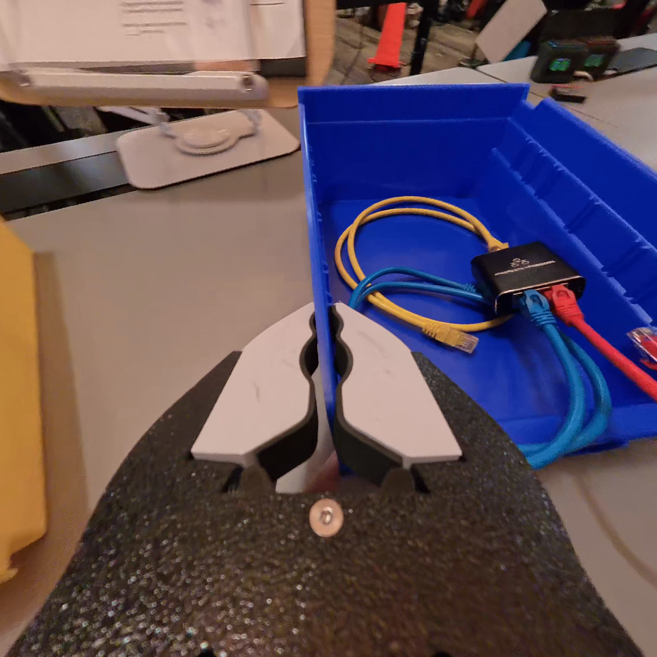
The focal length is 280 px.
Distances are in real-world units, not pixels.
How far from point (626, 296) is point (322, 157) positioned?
0.269 meters

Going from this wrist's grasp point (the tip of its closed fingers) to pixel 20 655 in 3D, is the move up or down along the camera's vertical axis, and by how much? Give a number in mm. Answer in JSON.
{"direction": "down", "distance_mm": 56}

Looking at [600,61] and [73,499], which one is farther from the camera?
[600,61]

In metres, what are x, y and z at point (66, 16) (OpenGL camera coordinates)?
(-0.202, 0.241, -0.213)

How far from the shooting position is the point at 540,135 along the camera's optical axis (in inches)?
9.26

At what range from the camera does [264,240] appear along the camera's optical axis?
0.286 meters

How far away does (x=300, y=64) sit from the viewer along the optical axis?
251 millimetres

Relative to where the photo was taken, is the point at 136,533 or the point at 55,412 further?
the point at 55,412

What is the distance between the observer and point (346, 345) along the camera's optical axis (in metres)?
0.097

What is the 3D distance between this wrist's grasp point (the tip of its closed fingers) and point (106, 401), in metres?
0.174

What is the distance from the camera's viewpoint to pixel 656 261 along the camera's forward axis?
163 millimetres

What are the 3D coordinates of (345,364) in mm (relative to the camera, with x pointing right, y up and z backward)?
(6, -13, -97)

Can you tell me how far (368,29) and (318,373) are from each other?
5.166m

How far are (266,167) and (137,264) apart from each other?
20.9cm

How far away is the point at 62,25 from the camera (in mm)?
213

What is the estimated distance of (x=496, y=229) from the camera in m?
0.286

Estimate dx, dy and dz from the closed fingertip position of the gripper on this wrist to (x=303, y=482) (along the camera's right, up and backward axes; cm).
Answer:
(-1.5, -10.4, -2.4)

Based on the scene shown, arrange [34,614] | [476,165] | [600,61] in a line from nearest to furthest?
[34,614] < [476,165] < [600,61]

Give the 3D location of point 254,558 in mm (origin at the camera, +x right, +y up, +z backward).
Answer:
(-12, -37, -44)

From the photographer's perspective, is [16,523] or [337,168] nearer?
[16,523]

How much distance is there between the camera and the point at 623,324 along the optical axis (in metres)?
0.178

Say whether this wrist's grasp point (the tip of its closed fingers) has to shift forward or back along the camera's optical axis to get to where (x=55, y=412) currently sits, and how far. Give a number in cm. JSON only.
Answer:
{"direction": "forward", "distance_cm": 4.5}

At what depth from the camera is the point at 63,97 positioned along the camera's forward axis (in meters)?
0.229

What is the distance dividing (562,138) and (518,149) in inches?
1.61

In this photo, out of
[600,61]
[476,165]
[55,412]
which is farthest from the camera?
[600,61]

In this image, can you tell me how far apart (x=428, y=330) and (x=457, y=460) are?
0.519 feet

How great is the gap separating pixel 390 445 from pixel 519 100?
13.38 inches
